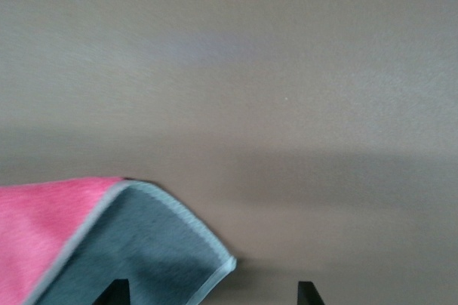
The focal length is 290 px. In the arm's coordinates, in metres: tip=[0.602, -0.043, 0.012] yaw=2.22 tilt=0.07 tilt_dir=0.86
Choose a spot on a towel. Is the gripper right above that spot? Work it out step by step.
Towel: pixel (69, 237)
Going straight down, the gripper lands at: (217, 280)
Gap right in the image ≈ -0.081 m
Gap up in the image ≈ 0.030 m
Image right, in the arm's axes = (cos(yaw), sin(yaw)) = (cos(2.22), sin(2.22)) = (-0.605, 0.797)
Image up, in the arm's axes = (-sin(yaw), cos(yaw)) = (-0.797, -0.605)
Move = gap right × image right + gap up × image up = -0.081 × (-0.605, 0.797) + 0.030 × (-0.797, -0.605) = (0.025, -0.083) m
Goal = tip + move = (0.602, -0.043) + (0.025, -0.083) = (0.627, -0.126) m
Length of the move = √(0.025² + (-0.083)²) = 0.087 m
Lined up (within 0.02 m)? 0.087 ≥ 0.02, so no
